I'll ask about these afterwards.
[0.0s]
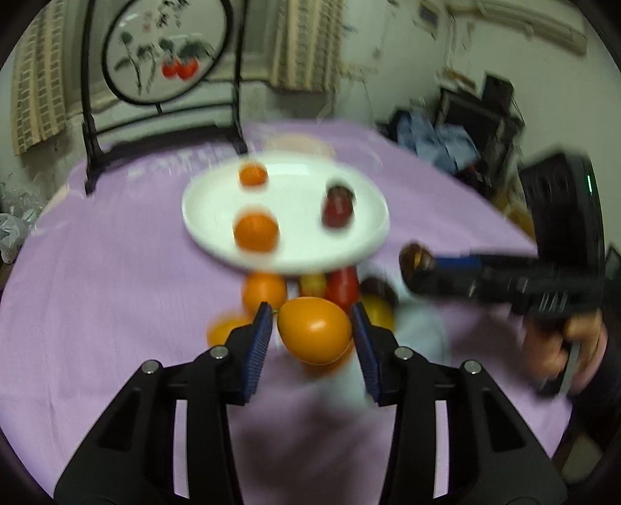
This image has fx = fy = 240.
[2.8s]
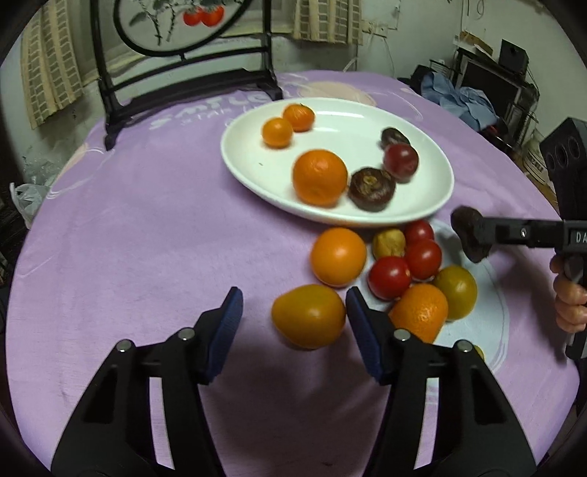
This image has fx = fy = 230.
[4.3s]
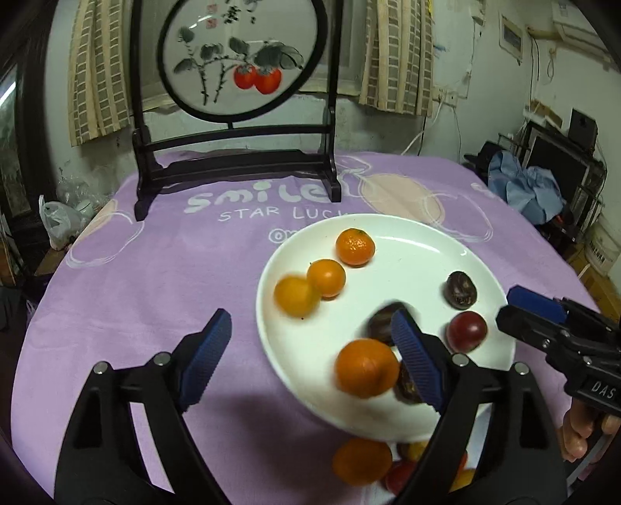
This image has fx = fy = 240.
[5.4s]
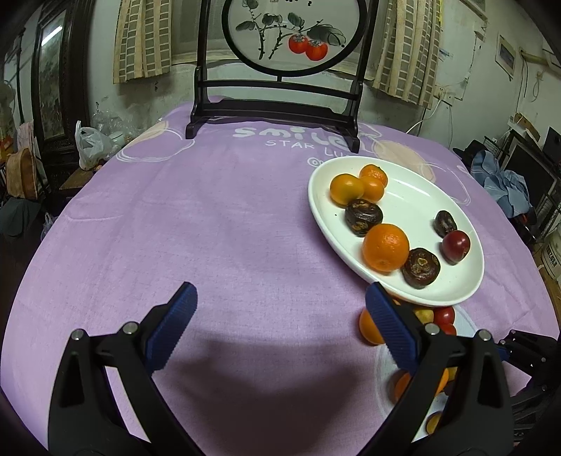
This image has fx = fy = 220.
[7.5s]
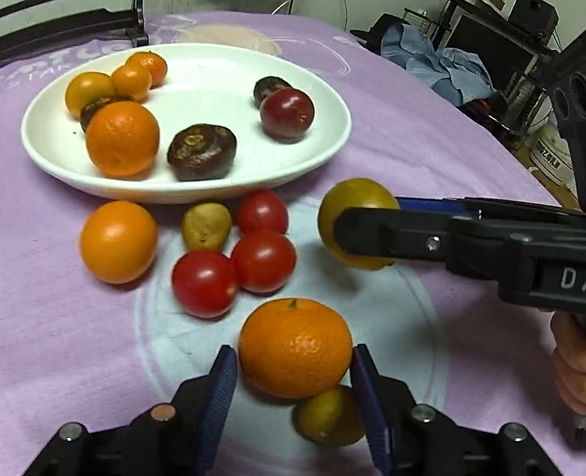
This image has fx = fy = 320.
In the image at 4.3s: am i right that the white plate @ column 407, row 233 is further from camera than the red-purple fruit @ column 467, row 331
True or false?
true
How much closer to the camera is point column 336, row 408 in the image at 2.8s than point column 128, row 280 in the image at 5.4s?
5.6 cm
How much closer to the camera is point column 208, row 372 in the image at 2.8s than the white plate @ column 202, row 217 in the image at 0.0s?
20.2 cm
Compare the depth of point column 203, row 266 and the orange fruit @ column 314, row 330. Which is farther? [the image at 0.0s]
point column 203, row 266
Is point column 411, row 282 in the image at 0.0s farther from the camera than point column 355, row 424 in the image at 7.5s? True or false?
true
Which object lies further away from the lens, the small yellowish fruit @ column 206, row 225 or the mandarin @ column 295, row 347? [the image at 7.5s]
the small yellowish fruit
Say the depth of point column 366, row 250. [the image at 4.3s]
24.8 cm
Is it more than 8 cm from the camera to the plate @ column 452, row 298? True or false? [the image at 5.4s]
true
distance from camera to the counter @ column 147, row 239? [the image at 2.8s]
16.7 cm
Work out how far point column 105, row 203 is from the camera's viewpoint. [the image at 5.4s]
20.9 cm
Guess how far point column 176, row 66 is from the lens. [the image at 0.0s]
30.5 cm
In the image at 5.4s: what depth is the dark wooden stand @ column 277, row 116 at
43.4 cm
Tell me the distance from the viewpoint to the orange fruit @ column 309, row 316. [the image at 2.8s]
10.7 cm
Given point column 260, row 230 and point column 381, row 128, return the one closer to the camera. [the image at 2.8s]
point column 260, row 230
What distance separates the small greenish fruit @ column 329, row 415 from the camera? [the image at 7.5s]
10.2 cm
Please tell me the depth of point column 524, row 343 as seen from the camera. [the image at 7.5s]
17.2 cm
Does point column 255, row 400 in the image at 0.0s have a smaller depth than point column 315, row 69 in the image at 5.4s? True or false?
true
